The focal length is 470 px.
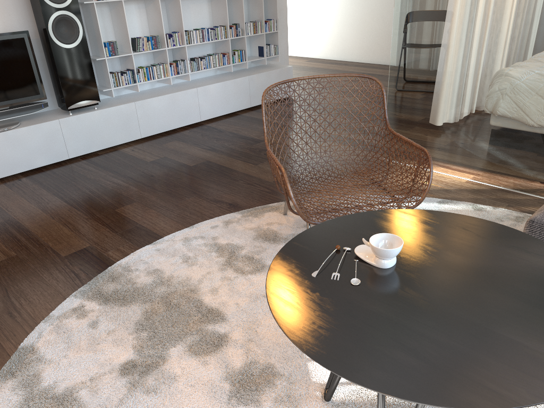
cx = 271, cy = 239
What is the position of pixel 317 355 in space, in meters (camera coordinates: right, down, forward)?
(0.10, 0.25, 1.01)

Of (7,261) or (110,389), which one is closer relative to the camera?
(110,389)

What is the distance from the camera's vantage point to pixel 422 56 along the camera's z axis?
2878 millimetres

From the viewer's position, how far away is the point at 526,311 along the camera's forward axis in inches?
43.4

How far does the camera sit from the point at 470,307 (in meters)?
1.12

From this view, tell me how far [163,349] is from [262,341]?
14.3 inches

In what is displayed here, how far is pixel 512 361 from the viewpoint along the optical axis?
96cm

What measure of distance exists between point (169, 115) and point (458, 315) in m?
3.56

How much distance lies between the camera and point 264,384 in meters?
1.55

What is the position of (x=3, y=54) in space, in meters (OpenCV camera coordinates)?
(-1.85, -1.27, 3.25)

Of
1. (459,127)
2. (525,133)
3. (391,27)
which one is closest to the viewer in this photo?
(525,133)

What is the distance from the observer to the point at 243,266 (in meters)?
2.20

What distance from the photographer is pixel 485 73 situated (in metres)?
2.66

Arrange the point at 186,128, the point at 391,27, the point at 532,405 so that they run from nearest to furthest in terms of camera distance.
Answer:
the point at 532,405, the point at 186,128, the point at 391,27

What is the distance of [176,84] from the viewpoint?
443 cm

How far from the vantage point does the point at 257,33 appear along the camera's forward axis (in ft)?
15.5

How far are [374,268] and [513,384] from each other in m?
0.47

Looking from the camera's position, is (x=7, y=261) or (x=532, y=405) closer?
(x=532, y=405)

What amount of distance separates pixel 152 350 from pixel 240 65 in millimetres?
3800

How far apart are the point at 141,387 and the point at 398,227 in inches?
39.0

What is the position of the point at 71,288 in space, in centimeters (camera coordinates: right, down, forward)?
(-90, 22, 211)

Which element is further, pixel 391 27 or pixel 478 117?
pixel 391 27

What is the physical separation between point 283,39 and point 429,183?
377 centimetres
